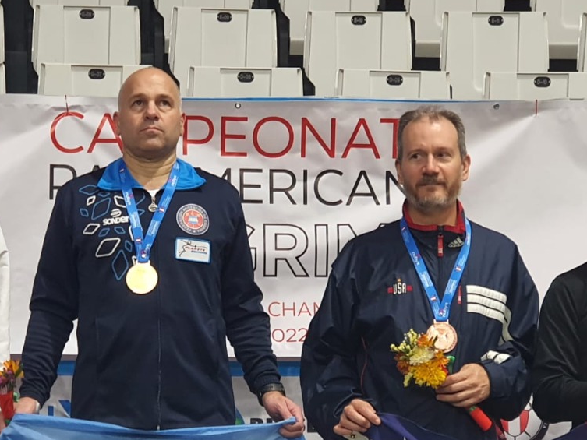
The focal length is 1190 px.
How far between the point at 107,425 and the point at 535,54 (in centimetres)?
478

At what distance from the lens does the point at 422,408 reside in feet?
11.6

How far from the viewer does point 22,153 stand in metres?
4.96

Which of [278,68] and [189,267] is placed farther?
[278,68]

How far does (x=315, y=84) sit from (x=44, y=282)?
3865 mm

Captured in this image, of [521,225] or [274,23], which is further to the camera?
[274,23]

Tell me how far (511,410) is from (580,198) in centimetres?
175

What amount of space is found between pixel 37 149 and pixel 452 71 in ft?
10.3

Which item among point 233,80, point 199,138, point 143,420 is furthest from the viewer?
point 233,80

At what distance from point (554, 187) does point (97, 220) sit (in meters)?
2.31

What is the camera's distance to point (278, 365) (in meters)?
5.00

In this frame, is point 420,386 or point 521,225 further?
point 521,225

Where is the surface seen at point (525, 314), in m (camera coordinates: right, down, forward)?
(0.72, 0.29, 3.71)

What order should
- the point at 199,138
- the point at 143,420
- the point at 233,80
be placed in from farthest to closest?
the point at 233,80 → the point at 199,138 → the point at 143,420

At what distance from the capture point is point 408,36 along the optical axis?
7.44 m

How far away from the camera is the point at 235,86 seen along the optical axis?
21.5 ft

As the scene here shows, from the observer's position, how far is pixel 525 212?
5131 mm

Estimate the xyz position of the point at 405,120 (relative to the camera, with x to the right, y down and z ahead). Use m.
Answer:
(0.35, -0.31, 3.80)

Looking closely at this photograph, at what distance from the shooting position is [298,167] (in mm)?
5105

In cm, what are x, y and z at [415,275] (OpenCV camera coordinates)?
(37, 17, 364)

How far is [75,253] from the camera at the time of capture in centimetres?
363

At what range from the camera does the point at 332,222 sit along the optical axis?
509 centimetres

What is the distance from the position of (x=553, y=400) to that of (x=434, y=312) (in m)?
0.44
